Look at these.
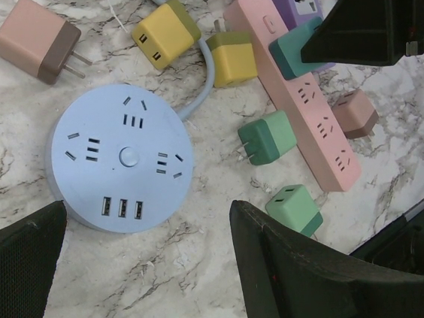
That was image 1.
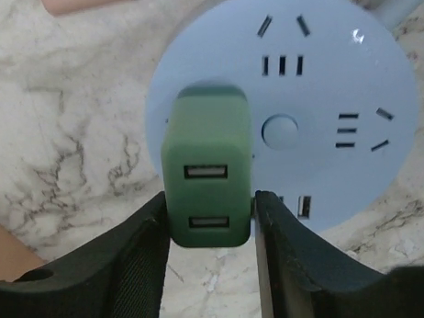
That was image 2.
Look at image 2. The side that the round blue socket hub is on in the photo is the right.
